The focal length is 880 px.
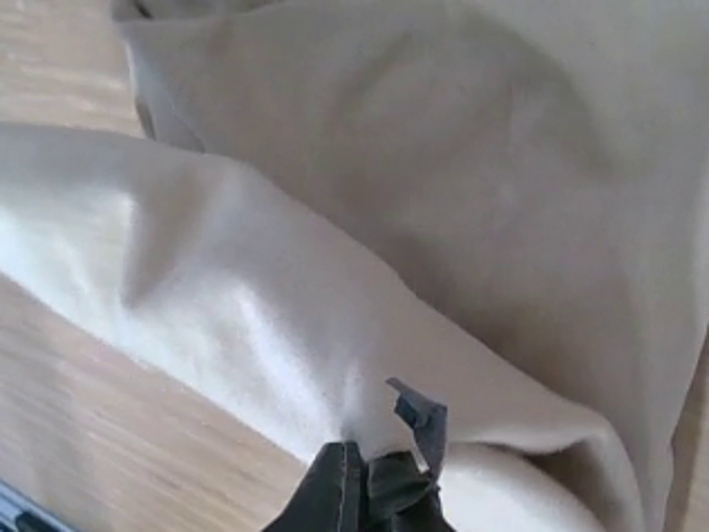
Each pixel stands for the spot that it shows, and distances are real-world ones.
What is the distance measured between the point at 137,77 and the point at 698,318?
0.21m

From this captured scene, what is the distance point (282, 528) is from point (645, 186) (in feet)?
0.55

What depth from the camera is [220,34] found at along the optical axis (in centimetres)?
30.0

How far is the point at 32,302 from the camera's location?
511 mm

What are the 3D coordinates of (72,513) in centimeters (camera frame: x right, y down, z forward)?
(-20.5, 18.0, 62.8)

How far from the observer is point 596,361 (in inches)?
10.32

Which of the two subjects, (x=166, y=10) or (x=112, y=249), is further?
(x=166, y=10)

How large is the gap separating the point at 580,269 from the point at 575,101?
4.9cm

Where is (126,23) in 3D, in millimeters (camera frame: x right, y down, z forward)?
(-79, -84, 317)

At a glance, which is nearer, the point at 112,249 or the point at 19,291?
the point at 112,249

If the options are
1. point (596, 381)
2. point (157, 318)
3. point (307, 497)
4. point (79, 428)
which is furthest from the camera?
point (79, 428)

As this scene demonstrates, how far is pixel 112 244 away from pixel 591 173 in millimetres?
128

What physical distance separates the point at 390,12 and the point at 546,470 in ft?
0.46

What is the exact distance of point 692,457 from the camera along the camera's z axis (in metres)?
0.26

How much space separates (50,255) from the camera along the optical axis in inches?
8.42

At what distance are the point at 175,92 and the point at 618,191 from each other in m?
0.16

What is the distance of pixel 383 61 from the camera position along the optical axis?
0.27m

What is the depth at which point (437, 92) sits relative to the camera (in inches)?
10.42

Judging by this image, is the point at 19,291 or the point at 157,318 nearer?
the point at 157,318

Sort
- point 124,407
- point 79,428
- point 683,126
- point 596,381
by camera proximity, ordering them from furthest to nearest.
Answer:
point 79,428, point 124,407, point 596,381, point 683,126

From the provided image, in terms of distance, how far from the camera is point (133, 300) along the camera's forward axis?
201 mm

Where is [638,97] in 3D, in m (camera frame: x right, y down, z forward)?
(0.072, -0.043, 0.225)

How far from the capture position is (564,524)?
252 mm
